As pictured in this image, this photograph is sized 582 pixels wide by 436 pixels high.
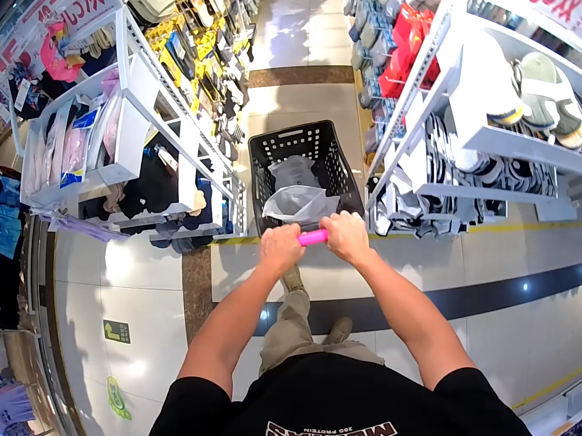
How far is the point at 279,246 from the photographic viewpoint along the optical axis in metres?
0.558

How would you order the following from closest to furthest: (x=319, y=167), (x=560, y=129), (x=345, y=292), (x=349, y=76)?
(x=560, y=129)
(x=345, y=292)
(x=319, y=167)
(x=349, y=76)

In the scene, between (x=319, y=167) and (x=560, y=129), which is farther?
(x=319, y=167)

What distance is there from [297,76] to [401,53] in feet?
4.777

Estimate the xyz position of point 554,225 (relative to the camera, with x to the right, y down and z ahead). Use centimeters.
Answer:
(233.5, 2.2, 149.7)

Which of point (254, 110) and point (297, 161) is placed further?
point (254, 110)

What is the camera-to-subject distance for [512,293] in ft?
4.818

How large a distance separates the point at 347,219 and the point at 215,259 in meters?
1.302

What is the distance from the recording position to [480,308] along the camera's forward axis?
4.846ft

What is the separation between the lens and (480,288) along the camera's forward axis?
1446 millimetres

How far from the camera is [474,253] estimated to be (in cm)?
148.0

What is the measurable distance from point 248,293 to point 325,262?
1.593 m

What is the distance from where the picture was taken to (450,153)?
0.652 meters

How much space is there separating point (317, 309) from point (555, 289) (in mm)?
2190

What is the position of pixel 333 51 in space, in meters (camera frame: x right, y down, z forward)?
(0.313, -1.535, 2.078)

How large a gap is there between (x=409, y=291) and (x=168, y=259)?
5.553ft

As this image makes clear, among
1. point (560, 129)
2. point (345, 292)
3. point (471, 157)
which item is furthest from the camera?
point (345, 292)

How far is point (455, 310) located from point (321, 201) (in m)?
1.271

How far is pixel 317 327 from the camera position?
1428 mm

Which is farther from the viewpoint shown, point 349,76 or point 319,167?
point 349,76

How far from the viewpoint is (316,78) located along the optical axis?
198.5 centimetres

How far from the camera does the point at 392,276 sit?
0.453 m

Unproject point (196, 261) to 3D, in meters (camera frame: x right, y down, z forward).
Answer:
(-0.632, 0.272, 1.671)
